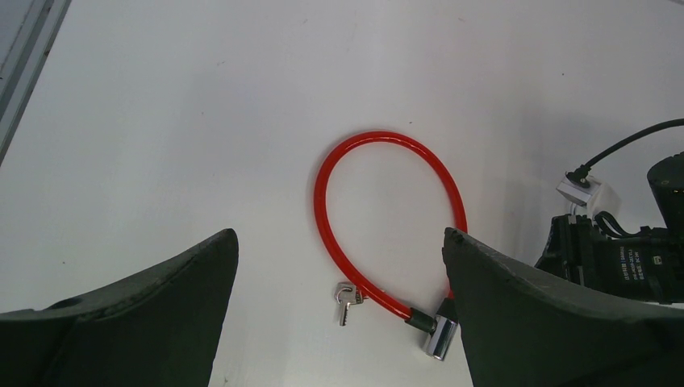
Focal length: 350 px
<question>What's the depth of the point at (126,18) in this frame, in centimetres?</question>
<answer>36.7</answer>
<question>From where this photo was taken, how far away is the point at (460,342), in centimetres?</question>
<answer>36.8</answer>
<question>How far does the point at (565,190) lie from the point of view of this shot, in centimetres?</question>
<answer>36.7</answer>
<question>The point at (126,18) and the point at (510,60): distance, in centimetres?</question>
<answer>48.0</answer>
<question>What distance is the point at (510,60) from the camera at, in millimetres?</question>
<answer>480</answer>
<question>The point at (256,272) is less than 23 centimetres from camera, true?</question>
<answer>No.</answer>
